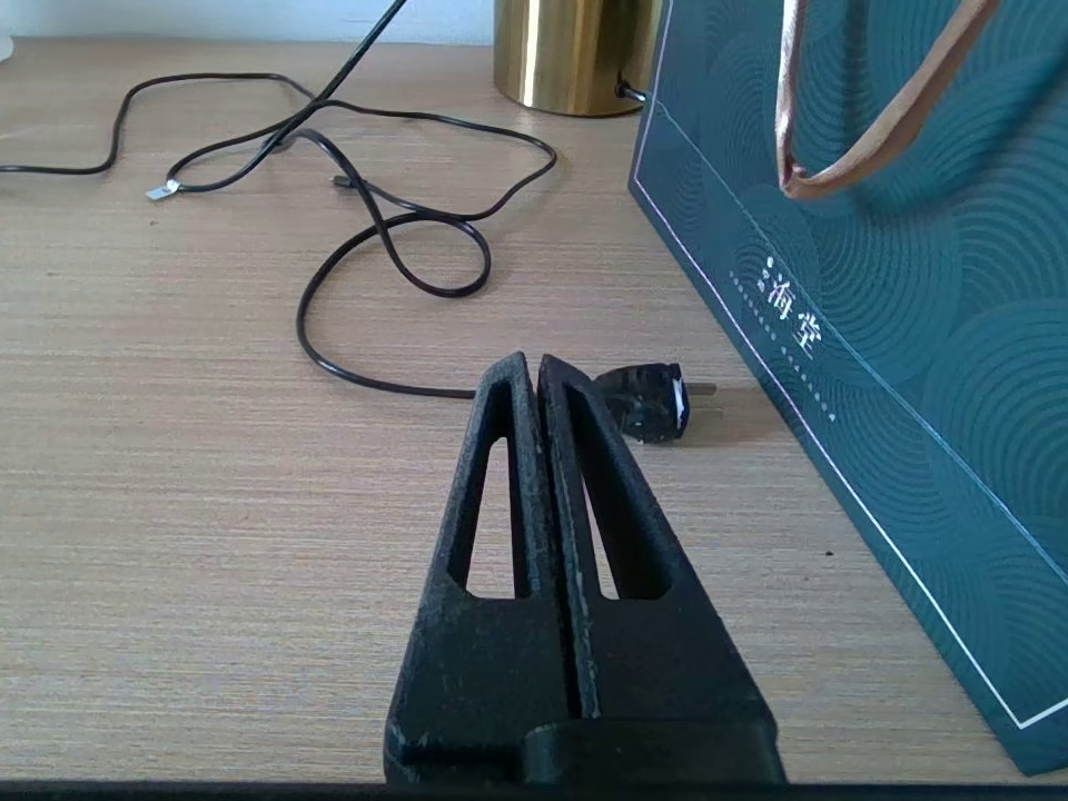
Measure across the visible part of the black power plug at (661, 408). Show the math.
Actual span ≈ 3.0 cm
Opposite edges: (650, 364), (669, 440)
Span in the image = sqrt((669 - 650)^2 + (440 - 364)^2) = 78 px
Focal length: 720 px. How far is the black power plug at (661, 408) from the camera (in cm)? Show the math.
Depth = focal length * actual span / span in the image = 720 * 3.0 / 78 = 27.7 cm
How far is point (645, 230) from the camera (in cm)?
36.9
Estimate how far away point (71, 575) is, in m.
0.24
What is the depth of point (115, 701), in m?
0.21
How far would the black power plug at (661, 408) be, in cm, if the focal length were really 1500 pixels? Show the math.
Depth = focal length * actual span / span in the image = 1500 * 3.0 / 78 = 57.7 cm
